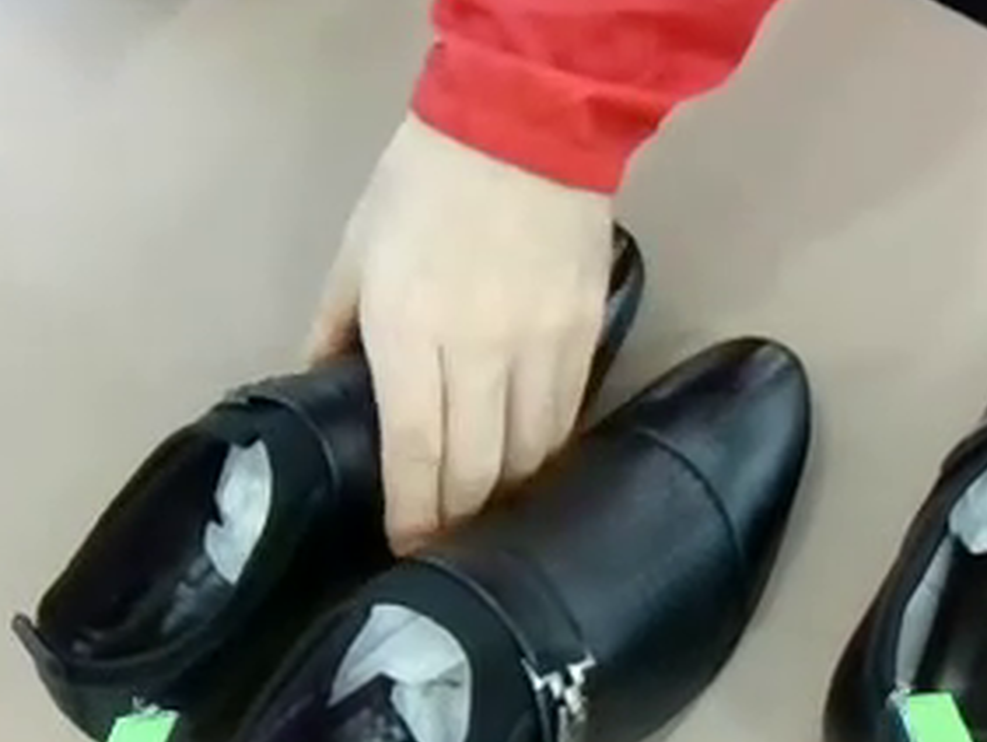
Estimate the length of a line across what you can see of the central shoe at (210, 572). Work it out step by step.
Real size: about 15.0 cm
Edge pixels: (73, 721), (372, 397)
Size in pixels = sqrt((372 - 73)^2 + (721 - 397)^2) = 441 px
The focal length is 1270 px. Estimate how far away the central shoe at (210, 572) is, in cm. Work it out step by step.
Distance = focal length * real size / size in pixels = 1270 * 15.0 / 441 = 43.2 cm
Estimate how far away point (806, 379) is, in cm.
45.4
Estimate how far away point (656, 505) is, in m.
0.417
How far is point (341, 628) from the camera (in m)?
0.377
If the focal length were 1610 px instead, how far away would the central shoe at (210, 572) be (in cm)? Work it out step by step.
Distance = focal length * real size / size in pixels = 1610 * 15.0 / 441 = 54.8 cm
